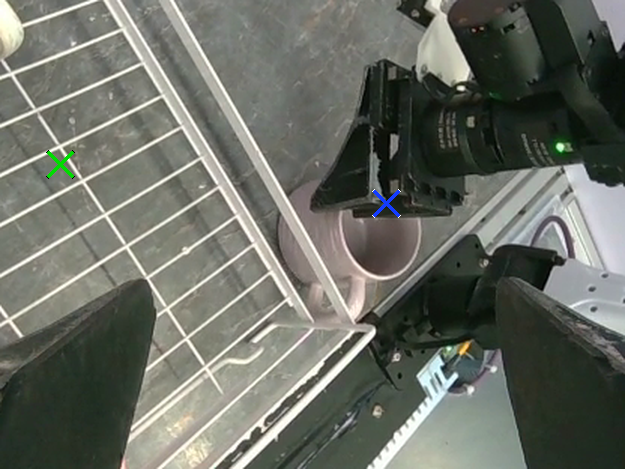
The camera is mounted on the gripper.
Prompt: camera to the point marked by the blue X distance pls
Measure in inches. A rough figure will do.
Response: 16 inches.

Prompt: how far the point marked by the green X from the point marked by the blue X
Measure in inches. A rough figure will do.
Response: Best guess: 9 inches.

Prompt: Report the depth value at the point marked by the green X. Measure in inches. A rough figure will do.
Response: It's roughly 17 inches from the lens.

